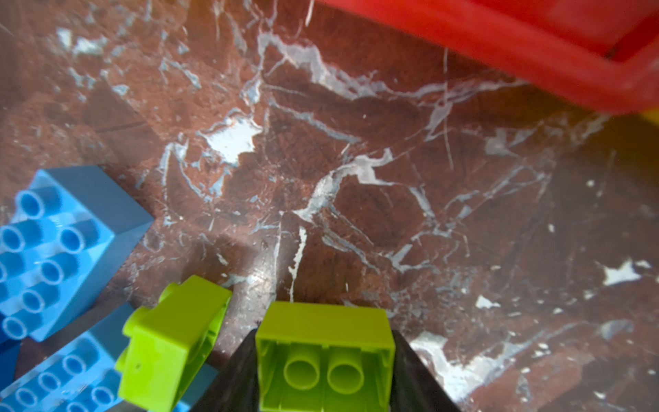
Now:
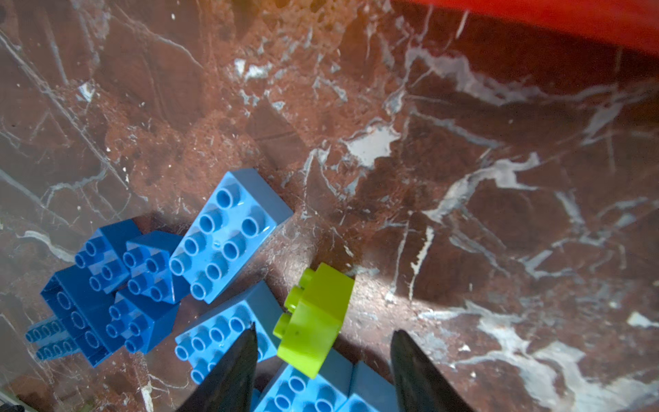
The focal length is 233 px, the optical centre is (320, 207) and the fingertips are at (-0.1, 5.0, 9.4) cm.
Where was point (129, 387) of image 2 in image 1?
out of view
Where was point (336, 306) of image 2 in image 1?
[184, 328]
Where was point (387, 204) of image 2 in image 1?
[257, 204]
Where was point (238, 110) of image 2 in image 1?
[69, 93]
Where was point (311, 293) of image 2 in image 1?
[153, 315]
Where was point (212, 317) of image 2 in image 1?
[48, 358]
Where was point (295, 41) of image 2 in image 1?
[131, 13]
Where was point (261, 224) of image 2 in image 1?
[90, 235]
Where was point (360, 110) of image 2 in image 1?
[216, 98]
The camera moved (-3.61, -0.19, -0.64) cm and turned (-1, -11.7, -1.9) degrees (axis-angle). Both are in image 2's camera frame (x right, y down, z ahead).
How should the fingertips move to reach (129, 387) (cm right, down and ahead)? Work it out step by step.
Match in image 1: out of view, so can't triangulate
Depth by eye ≈ 20.6 cm
Right of the camera ≈ -17.0 cm
Down from the camera ≈ 14.9 cm
Offset = (right, down, depth) - fingertips = (-17.0, 14.9, 20.6) - (-0.1, 5.0, 9.4) = (-16.9, 9.9, 11.2) cm
Between the fingers? no
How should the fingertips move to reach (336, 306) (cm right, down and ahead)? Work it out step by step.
Match in image 1: (184, 328)
Lens distortion: small
With the camera's turn undone = (184, 328) rotated by (1, 11.7, 1.9) degrees = (239, 309)
Shift in x = 239 - 336 = -97 px
Pixels from centre = 239 - 320 = -81 px
Depth = (focal length · move right - pixels from centre · move ahead) / shift = (233 · (-3.61) - (-81) · (-0.64)) / (-97) = (-841.13 - 51.84) / (-97) = -892.97 / (-97) = 9.2 cm
Right of the camera ≈ 0.6 cm
Down from the camera ≈ 3.7 cm
Offset = (right, down, depth) - fingertips = (0.6, 3.7, 9.2) - (-0.1, 5.0, 9.4) = (0.7, -1.3, -0.2) cm
Between the fingers? maybe
